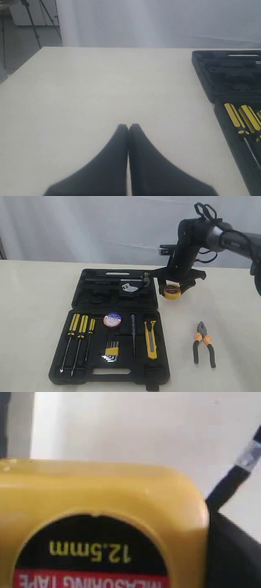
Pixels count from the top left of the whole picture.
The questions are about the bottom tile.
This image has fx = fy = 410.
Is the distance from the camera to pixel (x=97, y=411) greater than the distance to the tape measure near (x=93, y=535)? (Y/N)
Y.
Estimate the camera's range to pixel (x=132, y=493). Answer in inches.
About 3.9 inches.
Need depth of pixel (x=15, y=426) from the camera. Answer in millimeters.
About 163 millimeters.
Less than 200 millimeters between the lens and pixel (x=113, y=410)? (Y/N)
Y.
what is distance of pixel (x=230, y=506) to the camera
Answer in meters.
About 0.181 meters.
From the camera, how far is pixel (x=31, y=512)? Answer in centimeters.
About 9.9 centimeters.
